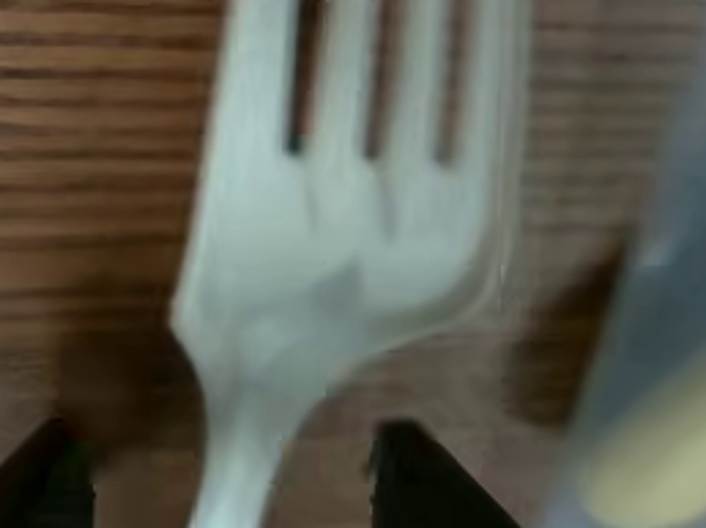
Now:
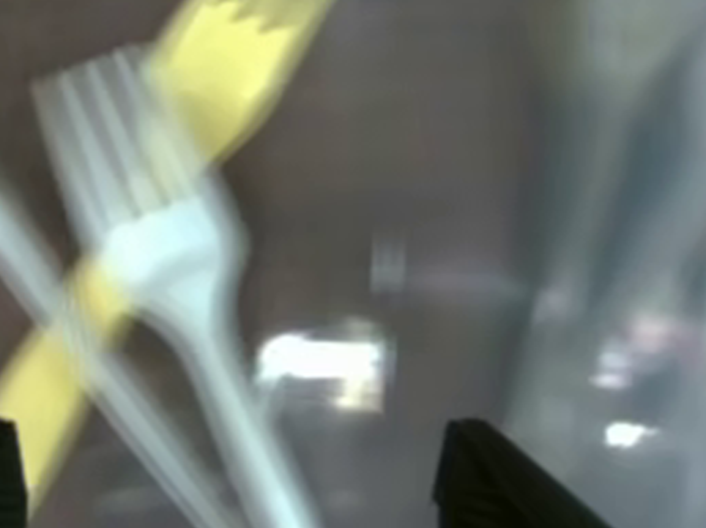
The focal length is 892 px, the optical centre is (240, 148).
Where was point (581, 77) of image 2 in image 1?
out of view
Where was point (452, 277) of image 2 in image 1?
out of view
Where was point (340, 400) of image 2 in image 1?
out of view
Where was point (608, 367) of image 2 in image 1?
out of view
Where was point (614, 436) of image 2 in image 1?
out of view
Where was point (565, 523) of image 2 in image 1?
on the gripper
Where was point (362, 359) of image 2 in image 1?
out of view
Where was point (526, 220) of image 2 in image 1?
out of view
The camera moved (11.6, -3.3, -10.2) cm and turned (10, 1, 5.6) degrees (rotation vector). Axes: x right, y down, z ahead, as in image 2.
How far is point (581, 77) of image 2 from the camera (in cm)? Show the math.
Match in image 1: out of view, so can't triangulate
Estimated depth ≈ 21.8 cm
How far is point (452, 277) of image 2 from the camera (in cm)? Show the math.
Match in image 1: out of view, so can't triangulate
Estimated depth ≈ 22.7 cm
